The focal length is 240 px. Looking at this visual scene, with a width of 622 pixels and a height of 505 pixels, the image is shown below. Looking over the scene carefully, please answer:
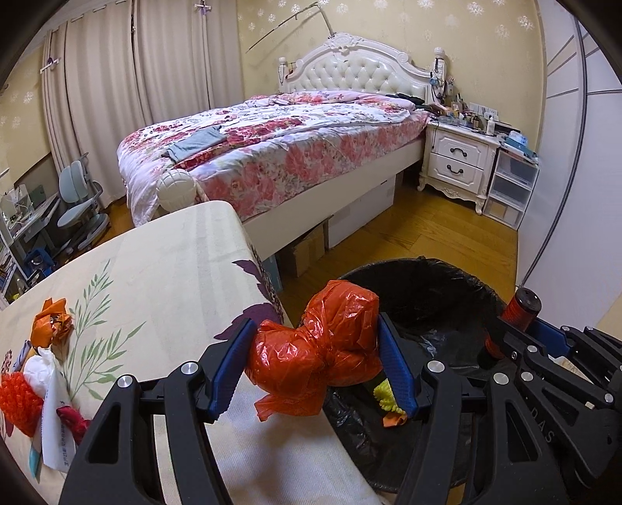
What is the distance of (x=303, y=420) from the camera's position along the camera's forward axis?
0.113 metres

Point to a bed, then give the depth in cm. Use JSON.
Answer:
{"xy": [272, 148], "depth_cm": 61.6}

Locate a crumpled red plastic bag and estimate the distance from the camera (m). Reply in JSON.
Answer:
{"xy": [323, 350], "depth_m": 0.101}

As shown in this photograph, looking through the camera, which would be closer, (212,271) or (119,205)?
(212,271)

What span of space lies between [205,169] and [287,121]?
39.2cm

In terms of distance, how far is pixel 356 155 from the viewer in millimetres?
905

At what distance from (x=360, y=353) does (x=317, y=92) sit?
5.991ft

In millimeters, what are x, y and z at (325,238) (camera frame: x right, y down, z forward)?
(61, -103, 1097)

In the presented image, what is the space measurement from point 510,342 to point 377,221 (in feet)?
4.310

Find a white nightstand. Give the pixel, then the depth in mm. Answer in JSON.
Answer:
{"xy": [459, 159], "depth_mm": 1282}

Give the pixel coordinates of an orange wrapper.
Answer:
(51, 323)

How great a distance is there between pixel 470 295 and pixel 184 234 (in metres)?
0.364

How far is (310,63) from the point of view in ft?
6.178

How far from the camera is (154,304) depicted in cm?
17.2

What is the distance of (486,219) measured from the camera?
1.345 meters

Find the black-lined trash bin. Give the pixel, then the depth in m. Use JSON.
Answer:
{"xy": [439, 284], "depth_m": 0.288}

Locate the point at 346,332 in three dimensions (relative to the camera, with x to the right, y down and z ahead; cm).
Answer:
(1.5, 3.1, 10.0)

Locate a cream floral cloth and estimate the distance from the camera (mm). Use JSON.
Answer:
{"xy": [163, 280], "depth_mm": 195}

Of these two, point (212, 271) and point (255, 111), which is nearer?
point (212, 271)

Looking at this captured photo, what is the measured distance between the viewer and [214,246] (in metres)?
0.230

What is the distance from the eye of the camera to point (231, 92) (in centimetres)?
236.6

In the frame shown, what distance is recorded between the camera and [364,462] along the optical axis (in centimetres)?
16.0

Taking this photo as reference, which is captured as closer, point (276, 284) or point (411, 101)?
point (276, 284)
